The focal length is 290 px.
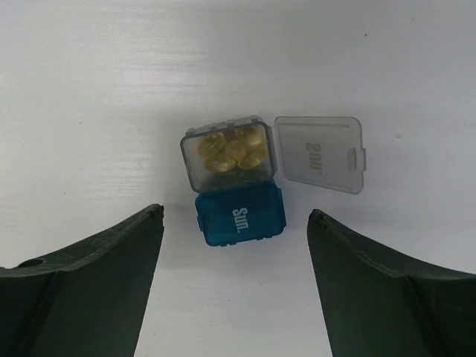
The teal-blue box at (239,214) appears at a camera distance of 13.9 centimeters.
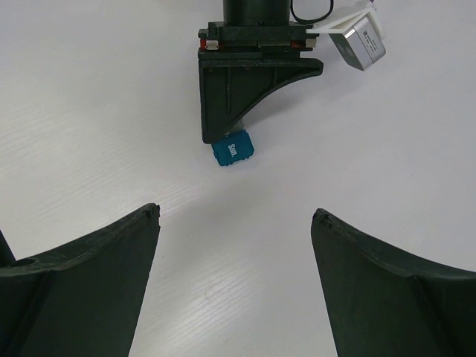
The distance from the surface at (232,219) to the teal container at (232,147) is 7.7 centimeters.
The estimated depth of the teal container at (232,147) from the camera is 30.2 centimeters.
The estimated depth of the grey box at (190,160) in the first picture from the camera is 13.5 centimeters.
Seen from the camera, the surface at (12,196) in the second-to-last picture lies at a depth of 15.3 centimeters.
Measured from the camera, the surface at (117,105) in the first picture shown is 13.8 centimeters away.
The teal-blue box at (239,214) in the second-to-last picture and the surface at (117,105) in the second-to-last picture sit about 7.8 centimeters from each other.
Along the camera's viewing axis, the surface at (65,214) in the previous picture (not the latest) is 15.8 centimeters out.
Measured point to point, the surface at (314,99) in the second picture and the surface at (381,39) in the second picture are 11.0 centimeters apart.
